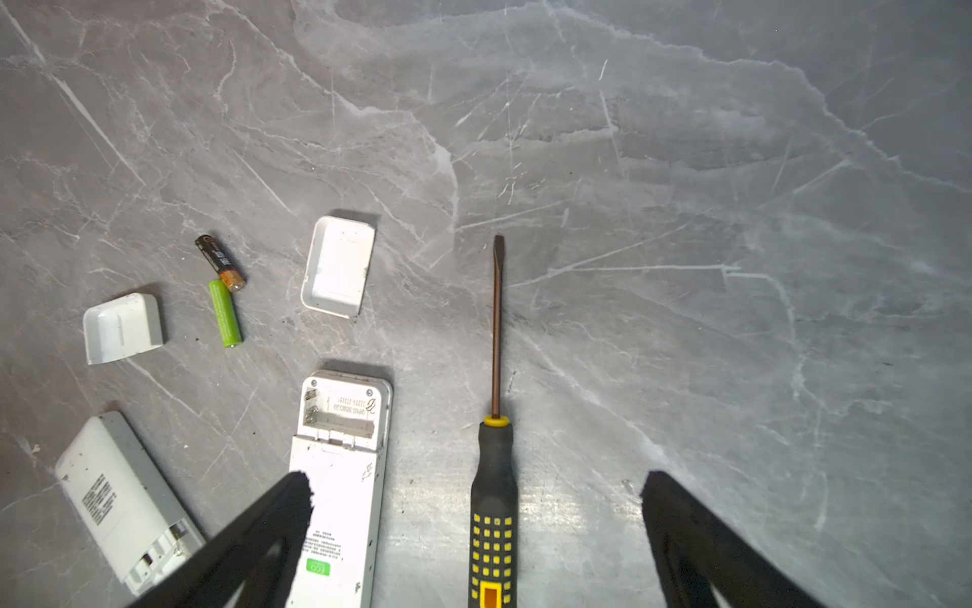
To get the green battery at pixel (217, 288) out of the picture by the shortest sideways route, do I slide it right or left?
left
Which half of the picture (left or right) would you mask so that the green battery at pixel (217, 288) disappears?
left
